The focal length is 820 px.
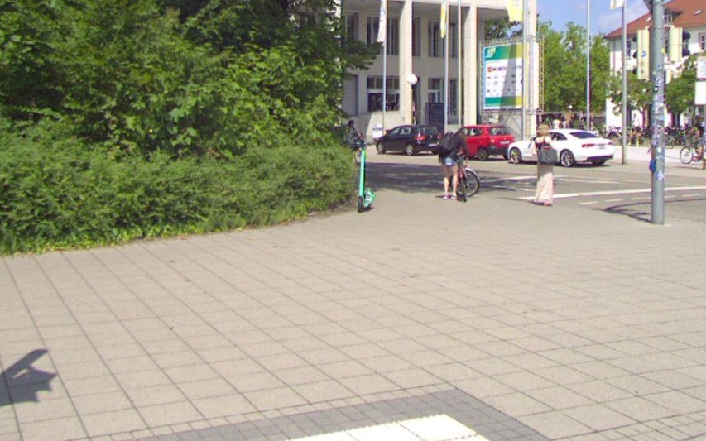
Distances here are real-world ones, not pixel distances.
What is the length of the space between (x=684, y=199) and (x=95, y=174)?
12971 mm

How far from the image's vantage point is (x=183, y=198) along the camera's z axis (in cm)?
1015

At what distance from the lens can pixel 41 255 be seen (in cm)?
839

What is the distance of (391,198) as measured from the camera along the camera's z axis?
1669cm

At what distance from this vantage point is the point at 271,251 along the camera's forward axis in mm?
8969

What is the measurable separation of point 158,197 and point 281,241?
1.51 metres

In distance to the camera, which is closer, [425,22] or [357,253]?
[357,253]

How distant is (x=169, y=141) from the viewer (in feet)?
34.9

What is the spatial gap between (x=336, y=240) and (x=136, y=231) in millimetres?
2373

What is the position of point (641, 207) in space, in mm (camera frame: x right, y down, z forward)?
(5647, -283, 16743)

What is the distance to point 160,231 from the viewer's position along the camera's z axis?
32.3 feet

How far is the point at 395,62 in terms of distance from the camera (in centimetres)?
5823

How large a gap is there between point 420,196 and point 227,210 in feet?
23.2

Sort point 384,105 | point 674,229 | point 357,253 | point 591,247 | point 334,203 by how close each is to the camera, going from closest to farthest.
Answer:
1. point 357,253
2. point 591,247
3. point 674,229
4. point 334,203
5. point 384,105

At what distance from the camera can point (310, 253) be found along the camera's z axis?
8925 mm

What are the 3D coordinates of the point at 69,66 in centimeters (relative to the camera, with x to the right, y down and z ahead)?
(-352, -183, 986)

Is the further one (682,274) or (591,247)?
(591,247)

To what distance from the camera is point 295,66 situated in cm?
1622

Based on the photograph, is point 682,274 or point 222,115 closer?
point 682,274

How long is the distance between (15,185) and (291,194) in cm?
494

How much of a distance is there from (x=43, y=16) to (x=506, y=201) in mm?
9634

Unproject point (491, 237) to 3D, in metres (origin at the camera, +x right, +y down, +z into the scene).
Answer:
(1.77, 0.18, 10.86)

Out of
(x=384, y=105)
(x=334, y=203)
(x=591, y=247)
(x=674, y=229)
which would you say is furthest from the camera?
(x=384, y=105)
